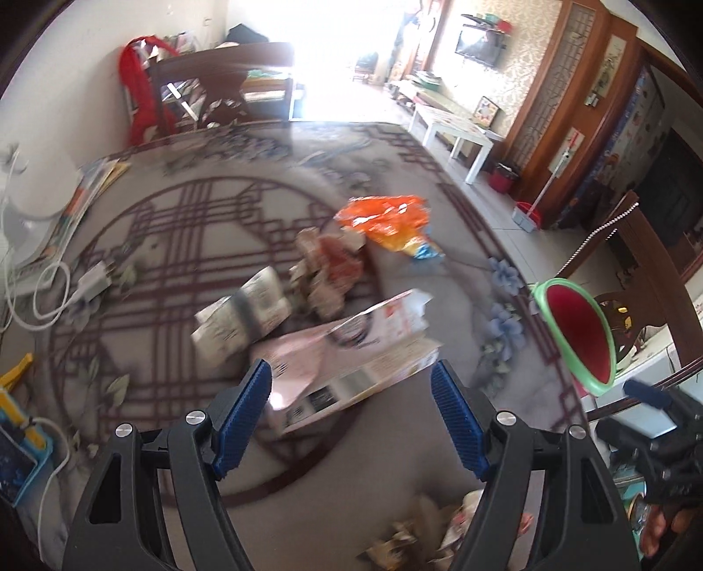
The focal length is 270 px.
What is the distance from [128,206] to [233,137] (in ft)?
0.844

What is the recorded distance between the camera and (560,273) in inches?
20.12

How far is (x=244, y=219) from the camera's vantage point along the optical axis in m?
0.316

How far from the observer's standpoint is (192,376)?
20.4 centimetres

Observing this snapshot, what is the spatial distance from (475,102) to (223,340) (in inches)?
130.57

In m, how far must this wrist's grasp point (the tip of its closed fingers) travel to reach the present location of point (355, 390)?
0.071

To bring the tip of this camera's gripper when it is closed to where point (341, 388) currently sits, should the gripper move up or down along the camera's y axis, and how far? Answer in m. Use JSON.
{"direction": "down", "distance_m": 0.033}

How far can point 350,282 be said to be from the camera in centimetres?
26.1

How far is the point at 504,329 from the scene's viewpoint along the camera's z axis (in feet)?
0.950

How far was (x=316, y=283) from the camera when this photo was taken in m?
0.234

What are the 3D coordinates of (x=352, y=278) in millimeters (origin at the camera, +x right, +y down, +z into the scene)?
(1, -17, 262)

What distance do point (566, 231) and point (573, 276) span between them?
743mm

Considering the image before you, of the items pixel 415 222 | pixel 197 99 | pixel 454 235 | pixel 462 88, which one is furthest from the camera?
pixel 462 88

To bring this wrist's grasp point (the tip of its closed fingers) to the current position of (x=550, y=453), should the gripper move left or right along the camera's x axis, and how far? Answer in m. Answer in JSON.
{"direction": "right", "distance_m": 0.061}

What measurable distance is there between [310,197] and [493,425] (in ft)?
1.164

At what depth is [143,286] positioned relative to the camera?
9.44 inches

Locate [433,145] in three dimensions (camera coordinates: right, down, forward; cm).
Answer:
(83.0, -154.1, 236.7)

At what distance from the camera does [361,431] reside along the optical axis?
0.676ft

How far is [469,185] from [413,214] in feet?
6.985

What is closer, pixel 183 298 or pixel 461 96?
pixel 183 298

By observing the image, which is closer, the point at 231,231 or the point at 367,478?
the point at 367,478

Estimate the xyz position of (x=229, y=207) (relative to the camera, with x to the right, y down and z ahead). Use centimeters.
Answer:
(-16.5, -12.0, 32.5)

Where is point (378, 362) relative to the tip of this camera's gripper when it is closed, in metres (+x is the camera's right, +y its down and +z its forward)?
(0.022, 0.019, 0.083)

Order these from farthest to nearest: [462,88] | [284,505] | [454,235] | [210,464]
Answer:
[462,88]
[454,235]
[284,505]
[210,464]

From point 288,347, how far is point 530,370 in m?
0.273

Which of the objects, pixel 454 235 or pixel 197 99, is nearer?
pixel 454 235

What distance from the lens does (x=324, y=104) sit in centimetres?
256.7
